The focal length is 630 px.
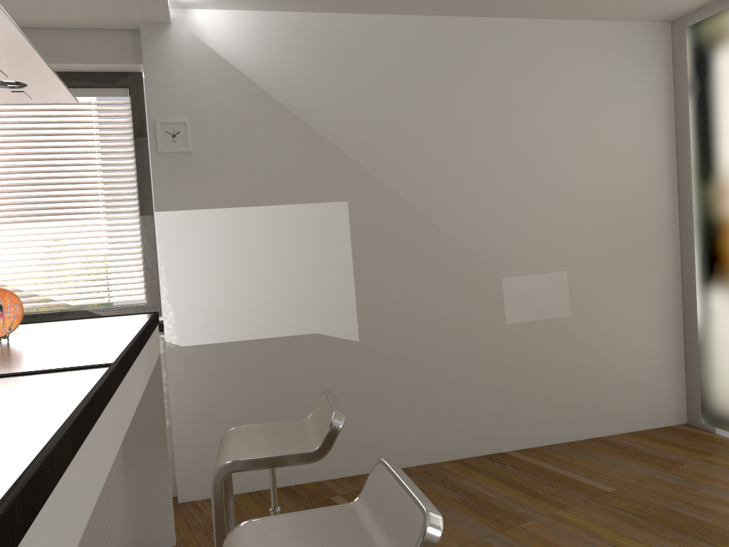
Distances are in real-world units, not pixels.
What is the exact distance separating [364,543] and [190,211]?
8.34 ft

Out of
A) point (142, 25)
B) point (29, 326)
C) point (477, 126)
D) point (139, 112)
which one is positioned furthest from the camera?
point (477, 126)

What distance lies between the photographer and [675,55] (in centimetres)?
425

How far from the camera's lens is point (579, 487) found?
3.43m

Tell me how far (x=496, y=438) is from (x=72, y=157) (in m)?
3.10

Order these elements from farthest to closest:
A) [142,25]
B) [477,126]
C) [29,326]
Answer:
[477,126], [142,25], [29,326]

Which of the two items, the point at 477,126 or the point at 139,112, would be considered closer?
the point at 139,112

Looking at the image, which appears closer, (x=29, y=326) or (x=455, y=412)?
(x=29, y=326)

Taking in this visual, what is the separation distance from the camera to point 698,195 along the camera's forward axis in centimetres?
413

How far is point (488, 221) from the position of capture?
3.98 meters

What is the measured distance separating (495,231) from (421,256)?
0.52 meters

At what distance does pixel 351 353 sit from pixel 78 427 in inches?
109

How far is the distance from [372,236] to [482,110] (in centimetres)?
106

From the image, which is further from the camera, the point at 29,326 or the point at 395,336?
the point at 395,336

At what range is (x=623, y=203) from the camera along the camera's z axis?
4.22 m

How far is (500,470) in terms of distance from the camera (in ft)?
12.3

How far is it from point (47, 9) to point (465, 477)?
11.0 ft

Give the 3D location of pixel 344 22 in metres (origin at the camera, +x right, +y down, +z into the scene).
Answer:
(-0.12, -1.48, 3.72)

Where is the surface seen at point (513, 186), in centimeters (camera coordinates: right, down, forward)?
(95, -56, 402)

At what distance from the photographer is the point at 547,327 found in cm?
411

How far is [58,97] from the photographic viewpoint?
2.26 meters

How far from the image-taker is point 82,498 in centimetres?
107

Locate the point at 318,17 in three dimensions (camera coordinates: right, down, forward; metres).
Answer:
(-0.27, -1.49, 3.68)
